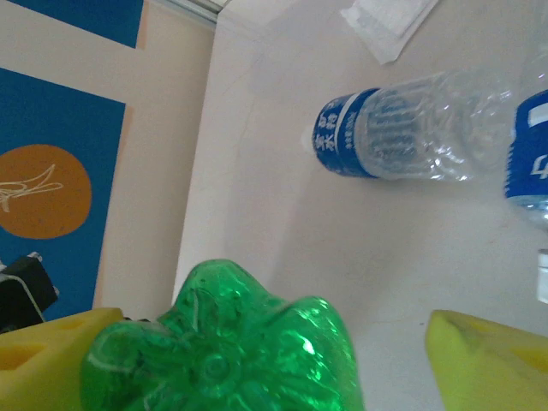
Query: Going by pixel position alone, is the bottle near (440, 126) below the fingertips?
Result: No.
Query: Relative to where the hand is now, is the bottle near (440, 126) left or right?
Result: Right, no doubt.
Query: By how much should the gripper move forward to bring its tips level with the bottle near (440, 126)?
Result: About 10.0 centimetres, forward only.
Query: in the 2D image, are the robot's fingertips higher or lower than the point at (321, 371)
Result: In the 2D image, the robot's fingertips appear higher than the point at (321, 371).
